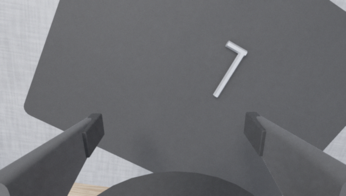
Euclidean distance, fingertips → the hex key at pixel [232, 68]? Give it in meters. ~0.093 meters
